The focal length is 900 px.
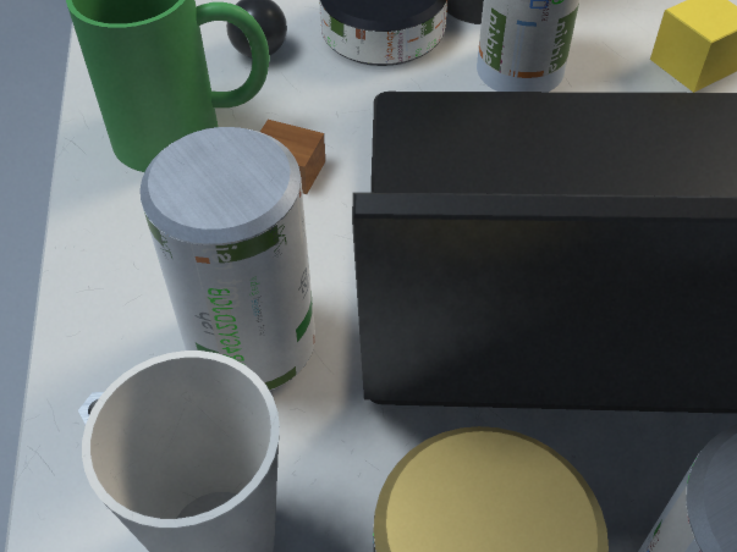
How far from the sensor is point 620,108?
21.65 inches

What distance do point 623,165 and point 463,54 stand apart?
14.4 cm

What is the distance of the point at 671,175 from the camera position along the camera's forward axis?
0.52m

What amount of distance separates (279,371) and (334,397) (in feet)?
0.10

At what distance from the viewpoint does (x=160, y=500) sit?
380mm

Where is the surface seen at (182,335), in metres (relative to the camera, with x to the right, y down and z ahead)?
(-0.088, 0.028, 0.423)

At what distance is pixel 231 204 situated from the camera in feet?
1.16

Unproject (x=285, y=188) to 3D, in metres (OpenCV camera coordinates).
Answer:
(-0.033, -0.035, 0.359)

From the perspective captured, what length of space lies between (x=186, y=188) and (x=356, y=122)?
0.725ft

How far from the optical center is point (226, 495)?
1.326 feet

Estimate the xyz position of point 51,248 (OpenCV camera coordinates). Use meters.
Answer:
(-0.178, -0.015, 0.500)

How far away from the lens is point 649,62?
59.4cm

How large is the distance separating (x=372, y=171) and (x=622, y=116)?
156 mm

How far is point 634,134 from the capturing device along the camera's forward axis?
0.54 m

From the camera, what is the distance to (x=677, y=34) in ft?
1.85

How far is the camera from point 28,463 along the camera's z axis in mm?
418
